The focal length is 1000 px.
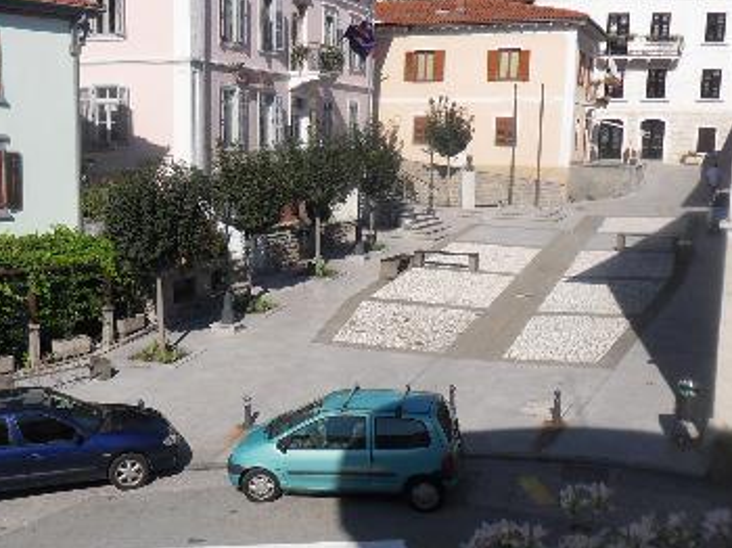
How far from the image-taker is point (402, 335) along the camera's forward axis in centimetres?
2359

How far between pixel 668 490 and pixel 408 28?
1309 inches

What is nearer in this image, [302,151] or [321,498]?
[321,498]

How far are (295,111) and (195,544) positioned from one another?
25.1 m

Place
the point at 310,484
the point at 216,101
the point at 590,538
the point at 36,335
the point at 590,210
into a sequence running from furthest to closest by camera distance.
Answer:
1. the point at 590,210
2. the point at 216,101
3. the point at 36,335
4. the point at 310,484
5. the point at 590,538

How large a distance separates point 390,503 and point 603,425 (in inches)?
196

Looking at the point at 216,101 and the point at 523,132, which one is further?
the point at 523,132

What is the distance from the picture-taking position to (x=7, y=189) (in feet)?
78.6

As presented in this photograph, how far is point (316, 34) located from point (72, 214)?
15376 millimetres

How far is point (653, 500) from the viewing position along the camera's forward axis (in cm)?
1459

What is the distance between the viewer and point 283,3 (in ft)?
113

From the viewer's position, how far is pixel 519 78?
4418cm

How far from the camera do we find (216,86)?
30.4 metres

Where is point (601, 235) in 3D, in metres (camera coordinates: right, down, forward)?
(8.06, -1.31, 34.65)

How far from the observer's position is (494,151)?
4519cm

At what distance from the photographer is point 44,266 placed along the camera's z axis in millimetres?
21362

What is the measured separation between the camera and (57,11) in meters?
24.6

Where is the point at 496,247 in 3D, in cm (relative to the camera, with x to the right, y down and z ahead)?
(424, -84, 3272)

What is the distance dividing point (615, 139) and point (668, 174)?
7.17 m

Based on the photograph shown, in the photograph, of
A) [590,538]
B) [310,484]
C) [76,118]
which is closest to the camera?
[590,538]

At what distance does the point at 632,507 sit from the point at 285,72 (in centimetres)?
2401

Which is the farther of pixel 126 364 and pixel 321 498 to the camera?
pixel 126 364

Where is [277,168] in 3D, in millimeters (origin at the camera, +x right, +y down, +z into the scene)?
(-2312, -2730, 25869)
